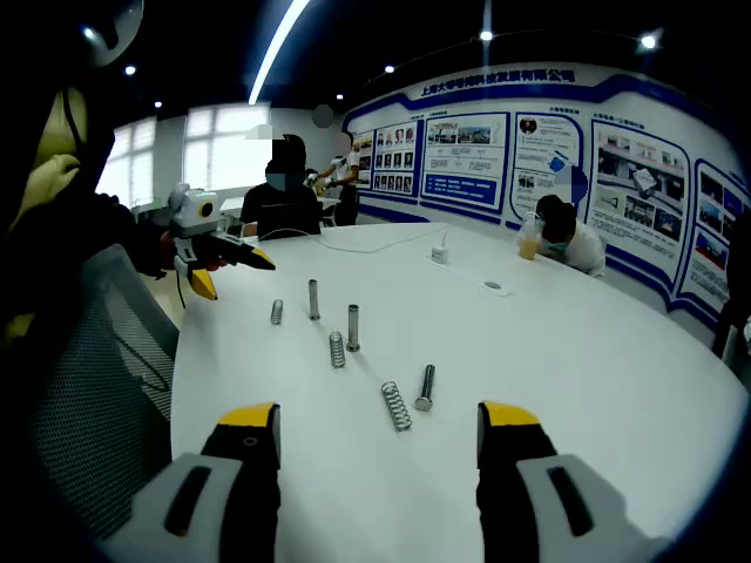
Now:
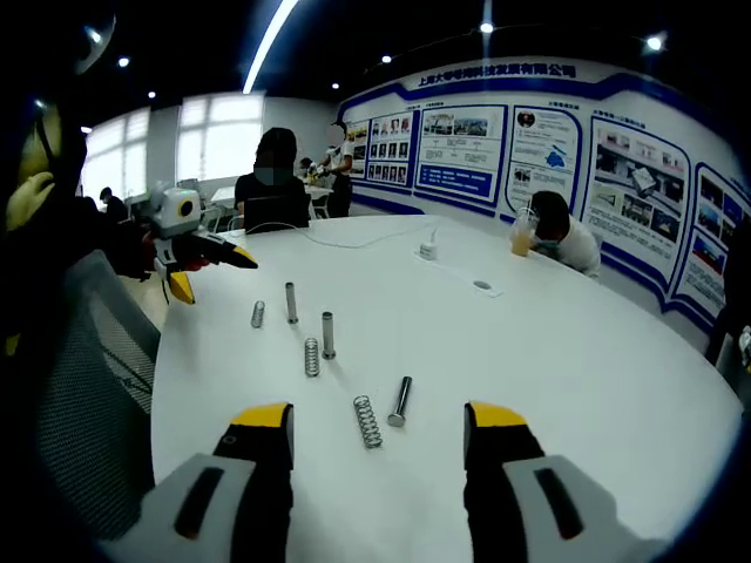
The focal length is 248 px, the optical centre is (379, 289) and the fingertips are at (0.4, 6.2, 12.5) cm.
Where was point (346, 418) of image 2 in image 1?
[374, 404]
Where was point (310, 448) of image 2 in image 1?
[334, 436]
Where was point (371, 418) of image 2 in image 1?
[399, 402]
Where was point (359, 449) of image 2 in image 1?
[388, 433]
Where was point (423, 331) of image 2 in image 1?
[440, 326]
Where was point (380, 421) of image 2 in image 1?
[408, 405]
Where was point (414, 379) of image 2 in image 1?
[436, 368]
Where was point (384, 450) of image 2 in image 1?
[412, 434]
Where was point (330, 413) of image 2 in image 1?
[357, 400]
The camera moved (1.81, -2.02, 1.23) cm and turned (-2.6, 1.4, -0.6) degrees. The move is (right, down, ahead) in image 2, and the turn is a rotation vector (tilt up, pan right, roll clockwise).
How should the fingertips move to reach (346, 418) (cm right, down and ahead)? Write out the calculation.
Match in image 1: (374, 404)
Lens distortion: too large to triangulate
Depth by eye: about 20.6 cm
Right of the camera: about -3.1 cm
Down from the camera: about 11.9 cm
Offset = (right, down, depth) - fingertips = (-3.1, 11.9, 20.6) - (0.4, 6.2, 12.5) = (-3.5, 5.7, 8.1) cm
If I closed now, would that point be between the fingertips? no
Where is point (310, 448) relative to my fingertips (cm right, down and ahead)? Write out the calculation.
Match in image 1: (334, 436)
Lens distortion: too large to triangulate
Depth by eye: about 17.2 cm
Right of the camera: about -5.9 cm
Down from the camera: about 13.4 cm
Offset = (right, down, depth) - fingertips = (-5.9, 13.4, 17.2) - (0.4, 6.2, 12.5) = (-6.3, 7.2, 4.7) cm
If I closed now, would that point be between the fingertips? no
